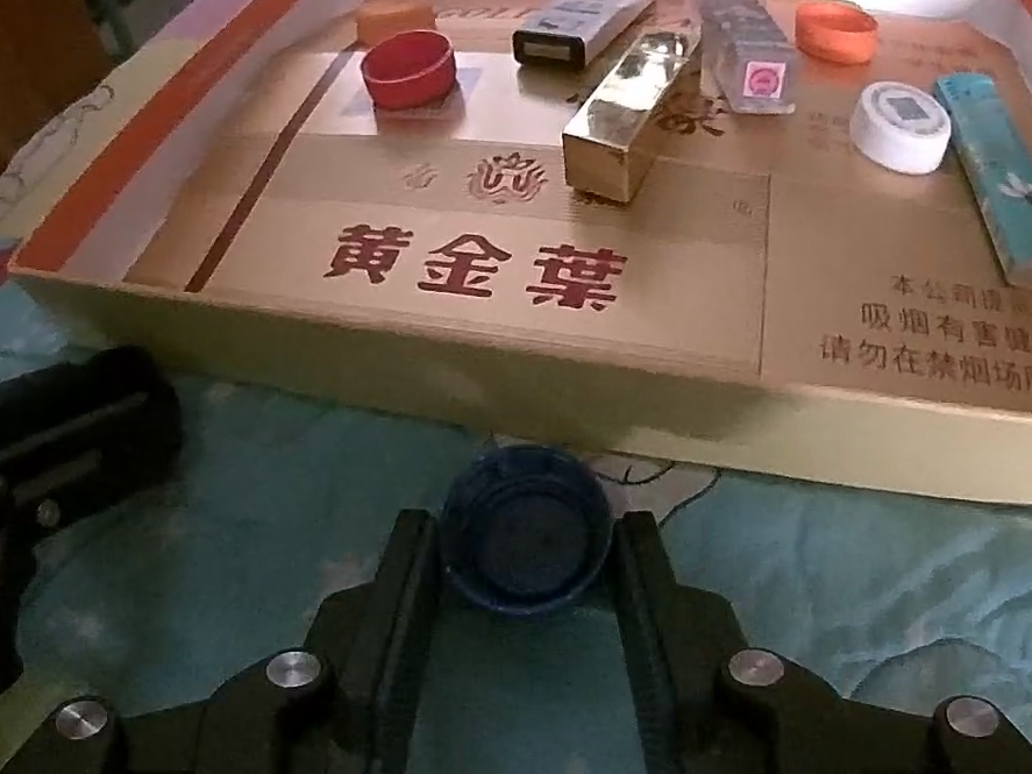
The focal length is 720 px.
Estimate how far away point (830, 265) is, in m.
0.17
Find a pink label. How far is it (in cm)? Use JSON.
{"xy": [766, 80], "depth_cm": 18.6}
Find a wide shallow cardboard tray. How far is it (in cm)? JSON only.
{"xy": [662, 416], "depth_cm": 12.6}
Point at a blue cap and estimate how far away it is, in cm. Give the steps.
Pixel: (525, 547)
Edge pixels: (503, 615), (548, 447)
Apparent size = √((548 - 503)² + (615 - 447)²) = 174 px
Physical size ≈ 2.9 cm
Distance = focal length × physical size / apparent size = 720 × 2.9 / 174 = 12.0 cm
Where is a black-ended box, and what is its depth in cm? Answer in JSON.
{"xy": [586, 14], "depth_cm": 21.9}
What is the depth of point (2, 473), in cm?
10.2
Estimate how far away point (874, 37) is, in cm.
21.2
